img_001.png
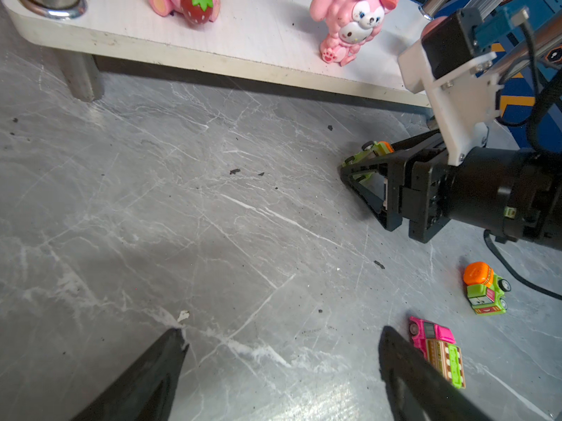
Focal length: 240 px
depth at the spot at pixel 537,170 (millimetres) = 151
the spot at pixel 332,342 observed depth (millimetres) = 198
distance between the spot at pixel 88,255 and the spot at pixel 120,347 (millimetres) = 58
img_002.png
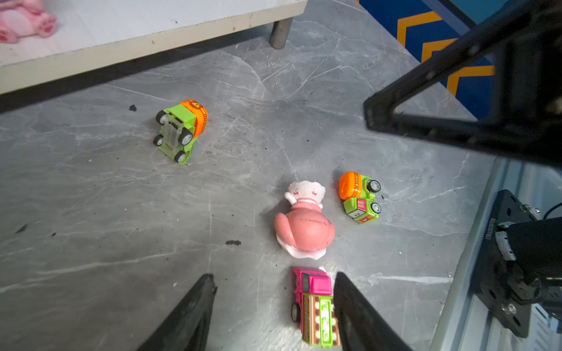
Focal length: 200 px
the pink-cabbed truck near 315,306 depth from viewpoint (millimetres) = 148
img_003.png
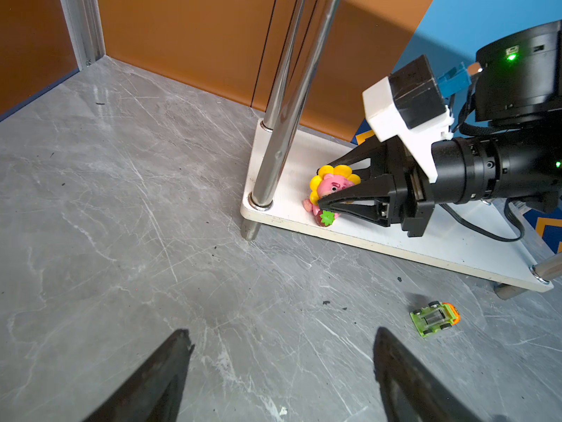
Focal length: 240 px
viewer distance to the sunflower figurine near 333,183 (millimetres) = 258
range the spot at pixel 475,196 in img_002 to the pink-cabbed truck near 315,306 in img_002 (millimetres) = 330
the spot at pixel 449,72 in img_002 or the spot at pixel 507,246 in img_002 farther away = spot at pixel 507,246 in img_002
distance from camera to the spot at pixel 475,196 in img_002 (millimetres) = 305
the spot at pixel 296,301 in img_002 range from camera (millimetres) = 168
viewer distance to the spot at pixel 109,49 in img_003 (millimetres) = 501
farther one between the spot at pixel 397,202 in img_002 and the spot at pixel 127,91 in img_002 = spot at pixel 397,202 in img_002
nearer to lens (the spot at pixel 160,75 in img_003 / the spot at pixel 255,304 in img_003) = spot at pixel 255,304 in img_003
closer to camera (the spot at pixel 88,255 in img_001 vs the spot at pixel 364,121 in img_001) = spot at pixel 88,255 in img_001
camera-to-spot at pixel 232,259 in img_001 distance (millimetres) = 189
